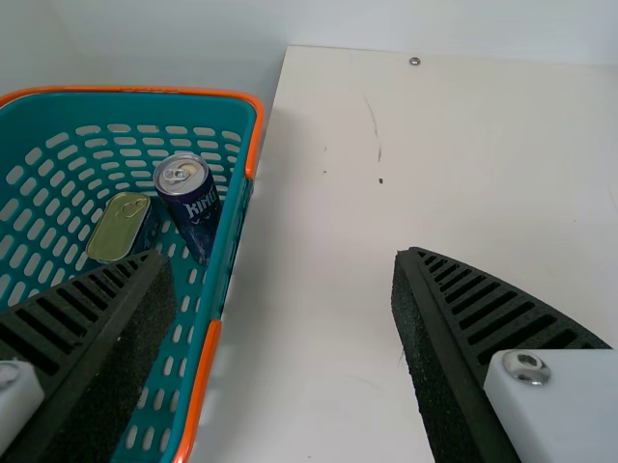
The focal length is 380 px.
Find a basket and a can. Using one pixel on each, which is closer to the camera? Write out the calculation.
Basket: at (82, 144), depth ≈ 44.3 cm
Can: at (183, 178), depth ≈ 37.2 cm
Depths: 37.2 < 44.3
Closer to the camera: can
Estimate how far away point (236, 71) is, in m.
0.552
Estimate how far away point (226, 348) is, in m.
0.296
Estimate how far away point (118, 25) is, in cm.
51.2
